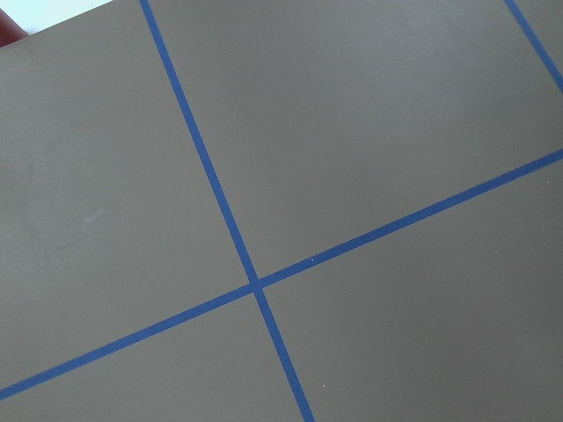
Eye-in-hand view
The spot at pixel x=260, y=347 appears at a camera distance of 16.6 inches.
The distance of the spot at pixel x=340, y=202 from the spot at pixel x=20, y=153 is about 14.8 inches.
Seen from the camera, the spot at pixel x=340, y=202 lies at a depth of 17.5 inches.
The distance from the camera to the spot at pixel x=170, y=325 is 16.9 inches.
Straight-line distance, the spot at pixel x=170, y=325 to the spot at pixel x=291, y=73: 12.3 inches.
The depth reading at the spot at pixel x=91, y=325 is 17.2 inches.
